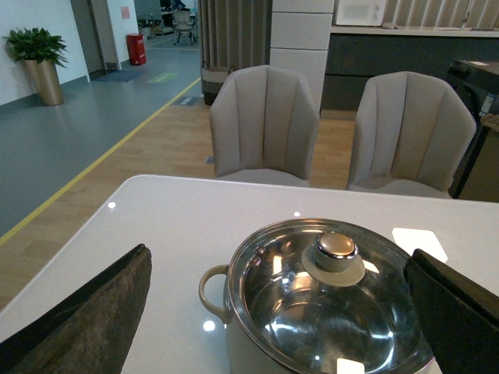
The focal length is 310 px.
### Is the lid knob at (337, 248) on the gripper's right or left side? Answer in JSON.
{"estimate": "right"}

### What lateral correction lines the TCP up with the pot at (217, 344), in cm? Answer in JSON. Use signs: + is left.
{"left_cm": 5.3}

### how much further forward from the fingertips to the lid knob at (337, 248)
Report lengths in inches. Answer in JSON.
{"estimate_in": 6.7}

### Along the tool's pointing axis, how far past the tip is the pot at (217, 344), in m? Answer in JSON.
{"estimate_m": 0.201}

